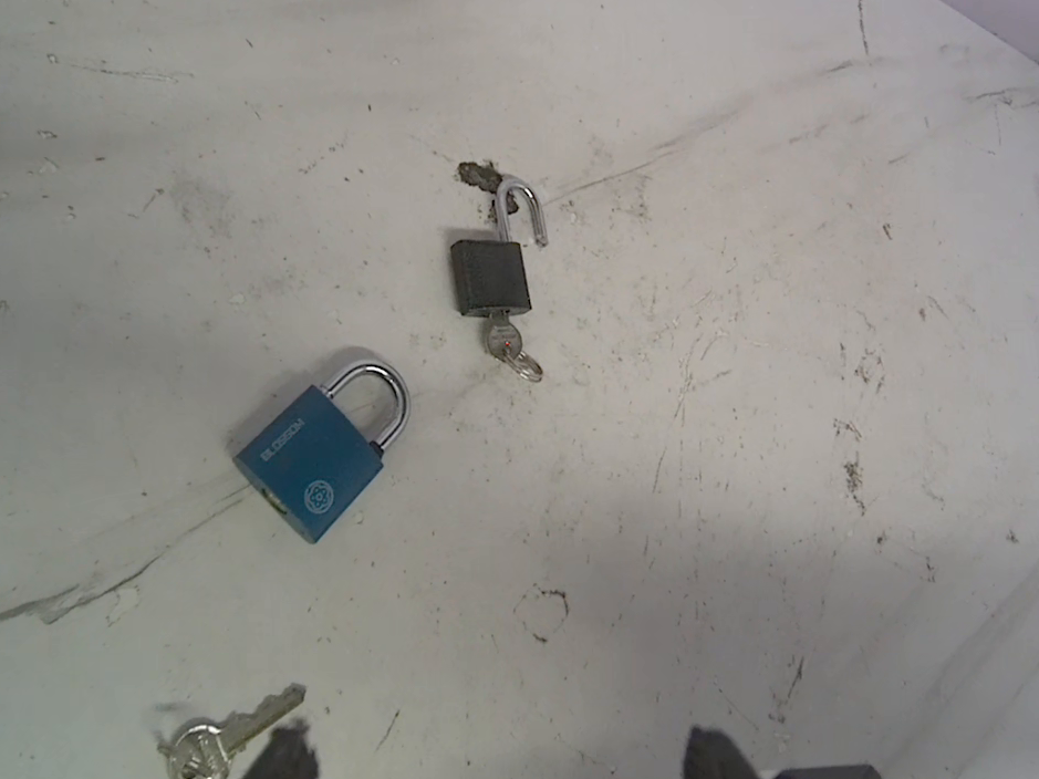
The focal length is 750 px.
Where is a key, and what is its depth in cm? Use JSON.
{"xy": [201, 750], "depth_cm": 22.4}
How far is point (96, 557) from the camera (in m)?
0.224
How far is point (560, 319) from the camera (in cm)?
33.5
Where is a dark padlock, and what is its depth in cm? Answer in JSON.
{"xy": [489, 274], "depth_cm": 30.8}
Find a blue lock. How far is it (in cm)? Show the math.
Location: (312, 459)
Edges: (271, 502), (401, 379)
Span in pixels = √((401 - 271)² + (502 - 379)²) = 179 px
Actual span ≈ 6.3 cm
Distance = focal length × actual span / span in pixels = 750 × 6.3 / 179 = 26.4 cm
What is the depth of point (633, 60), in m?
0.401
